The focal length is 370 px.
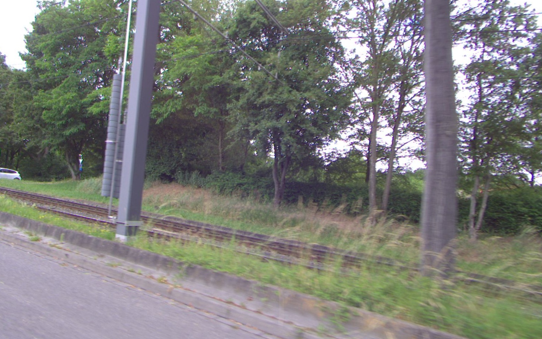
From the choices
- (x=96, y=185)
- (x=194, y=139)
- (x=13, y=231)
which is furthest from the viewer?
(x=194, y=139)

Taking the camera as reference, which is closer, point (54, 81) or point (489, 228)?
point (489, 228)

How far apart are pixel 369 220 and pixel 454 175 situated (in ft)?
41.0

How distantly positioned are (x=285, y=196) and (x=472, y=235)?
9160 millimetres

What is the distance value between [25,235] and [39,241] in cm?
66

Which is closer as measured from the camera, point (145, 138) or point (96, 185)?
point (145, 138)

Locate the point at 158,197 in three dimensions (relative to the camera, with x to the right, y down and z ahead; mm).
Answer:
(-6251, 1490, 19948)

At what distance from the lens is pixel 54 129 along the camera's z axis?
27.6 meters

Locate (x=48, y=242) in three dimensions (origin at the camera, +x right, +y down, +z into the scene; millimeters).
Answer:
(-4282, 1343, 6802)

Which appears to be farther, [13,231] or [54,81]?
[54,81]

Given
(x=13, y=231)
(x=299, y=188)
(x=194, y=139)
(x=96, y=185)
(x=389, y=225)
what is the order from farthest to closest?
1. (x=194, y=139)
2. (x=96, y=185)
3. (x=299, y=188)
4. (x=389, y=225)
5. (x=13, y=231)

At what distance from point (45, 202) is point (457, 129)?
1933cm

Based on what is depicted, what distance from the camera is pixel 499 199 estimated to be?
1653cm

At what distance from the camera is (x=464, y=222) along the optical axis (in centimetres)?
1698

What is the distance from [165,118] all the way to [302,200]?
11.8 metres

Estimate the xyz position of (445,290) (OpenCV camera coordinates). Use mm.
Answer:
(2271, 1514, 4760)

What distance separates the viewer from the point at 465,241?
14.1 metres

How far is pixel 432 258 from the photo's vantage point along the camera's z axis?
4864 mm

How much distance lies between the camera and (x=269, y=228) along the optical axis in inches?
634

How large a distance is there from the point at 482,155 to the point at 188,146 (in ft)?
54.3

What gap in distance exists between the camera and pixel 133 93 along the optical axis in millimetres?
7783

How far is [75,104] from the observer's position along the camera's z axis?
958 inches

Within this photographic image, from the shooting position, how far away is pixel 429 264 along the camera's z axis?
193 inches
